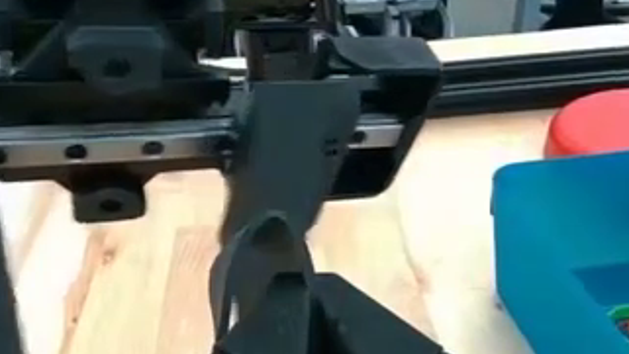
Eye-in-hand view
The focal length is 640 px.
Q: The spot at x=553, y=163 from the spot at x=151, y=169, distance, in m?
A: I'd say 0.223m.
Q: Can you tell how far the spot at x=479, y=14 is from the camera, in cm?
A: The depth is 301.9cm.
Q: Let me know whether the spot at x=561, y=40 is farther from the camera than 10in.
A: yes
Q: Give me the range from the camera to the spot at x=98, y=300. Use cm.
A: Roughly 35.0cm.
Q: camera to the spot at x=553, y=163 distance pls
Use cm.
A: 33.4cm or so.
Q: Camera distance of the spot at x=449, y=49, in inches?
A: The depth is 25.3in.
